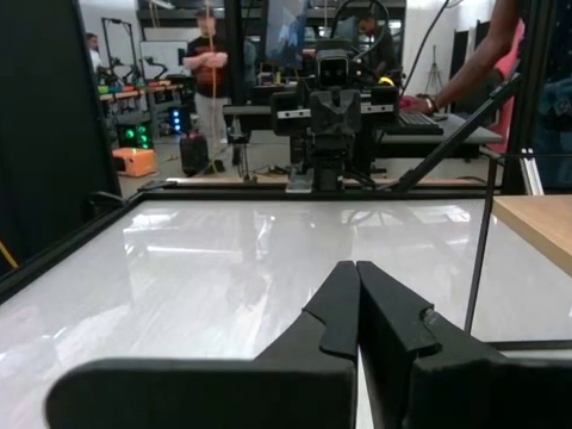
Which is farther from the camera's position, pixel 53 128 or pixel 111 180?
pixel 111 180

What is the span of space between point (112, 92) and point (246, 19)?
4136 mm

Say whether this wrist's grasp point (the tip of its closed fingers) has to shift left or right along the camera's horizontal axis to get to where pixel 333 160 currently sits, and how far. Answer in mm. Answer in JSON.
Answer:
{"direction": "right", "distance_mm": 74}

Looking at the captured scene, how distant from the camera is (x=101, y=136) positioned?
5.519 feet

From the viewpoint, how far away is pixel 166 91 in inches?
199.72

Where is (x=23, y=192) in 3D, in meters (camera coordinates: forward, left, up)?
(1.492, 0.954, 0.080)

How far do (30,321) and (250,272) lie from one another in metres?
0.251

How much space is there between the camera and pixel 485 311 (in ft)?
1.382

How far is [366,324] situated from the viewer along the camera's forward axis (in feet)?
0.291

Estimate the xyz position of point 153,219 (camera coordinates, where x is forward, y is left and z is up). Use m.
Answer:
(0.726, 0.239, -0.010)

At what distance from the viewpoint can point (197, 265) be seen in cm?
55.8

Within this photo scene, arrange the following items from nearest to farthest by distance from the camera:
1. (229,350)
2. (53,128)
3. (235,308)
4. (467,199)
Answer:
1. (229,350)
2. (235,308)
3. (467,199)
4. (53,128)

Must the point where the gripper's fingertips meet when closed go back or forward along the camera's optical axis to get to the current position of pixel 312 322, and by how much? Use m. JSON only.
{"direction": "back", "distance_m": 0.038}

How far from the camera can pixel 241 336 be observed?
402 mm

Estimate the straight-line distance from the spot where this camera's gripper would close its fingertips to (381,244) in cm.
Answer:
49.5

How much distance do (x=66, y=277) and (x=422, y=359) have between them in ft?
1.907

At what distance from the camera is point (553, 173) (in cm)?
67.1

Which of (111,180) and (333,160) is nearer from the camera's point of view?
(333,160)

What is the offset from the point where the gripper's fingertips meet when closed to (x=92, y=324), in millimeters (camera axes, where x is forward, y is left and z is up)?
(329, 230, -100)

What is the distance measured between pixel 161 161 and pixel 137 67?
1432mm

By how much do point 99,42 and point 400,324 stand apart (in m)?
5.459

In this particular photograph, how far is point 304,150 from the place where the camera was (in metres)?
0.809

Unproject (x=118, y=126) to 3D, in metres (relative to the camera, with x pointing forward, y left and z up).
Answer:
(4.510, 1.864, 0.981)

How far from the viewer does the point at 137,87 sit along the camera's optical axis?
484.6 centimetres

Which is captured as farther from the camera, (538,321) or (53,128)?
(53,128)

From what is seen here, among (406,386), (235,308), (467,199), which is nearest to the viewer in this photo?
(406,386)

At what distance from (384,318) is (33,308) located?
0.515 meters
